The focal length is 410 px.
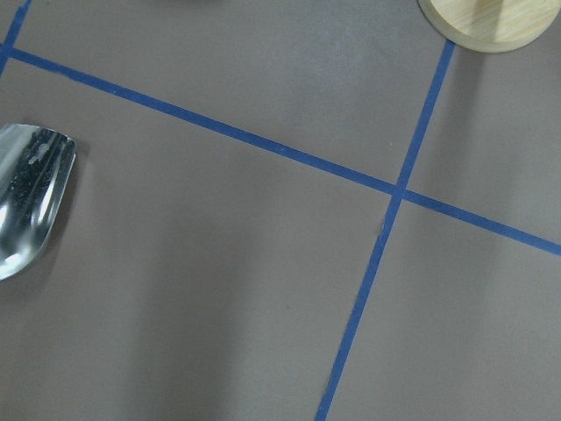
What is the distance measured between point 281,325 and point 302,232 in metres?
0.090

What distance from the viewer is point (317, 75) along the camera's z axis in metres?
0.394

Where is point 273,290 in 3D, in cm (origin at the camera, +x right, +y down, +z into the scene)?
(-0.7, 7.7, 38.3)

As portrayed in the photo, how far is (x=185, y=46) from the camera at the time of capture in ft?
1.288

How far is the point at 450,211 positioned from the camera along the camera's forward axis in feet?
1.279

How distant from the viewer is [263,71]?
39.3 centimetres

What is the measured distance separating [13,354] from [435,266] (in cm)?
40.4

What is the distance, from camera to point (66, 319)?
1.240 feet

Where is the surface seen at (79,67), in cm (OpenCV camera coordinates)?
(-19.5, -13.6, 39.0)

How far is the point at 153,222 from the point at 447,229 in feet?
0.919

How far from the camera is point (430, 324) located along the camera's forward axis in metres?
0.384

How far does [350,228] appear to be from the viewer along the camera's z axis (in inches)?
15.24

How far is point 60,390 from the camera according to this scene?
14.72 inches

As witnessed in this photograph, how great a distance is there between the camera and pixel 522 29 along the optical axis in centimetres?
39.1

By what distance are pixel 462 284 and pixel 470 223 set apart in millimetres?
59

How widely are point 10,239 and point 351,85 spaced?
343 mm

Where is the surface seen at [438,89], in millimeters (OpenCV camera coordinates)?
(153, -117, 396)

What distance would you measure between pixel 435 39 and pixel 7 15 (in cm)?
41.8
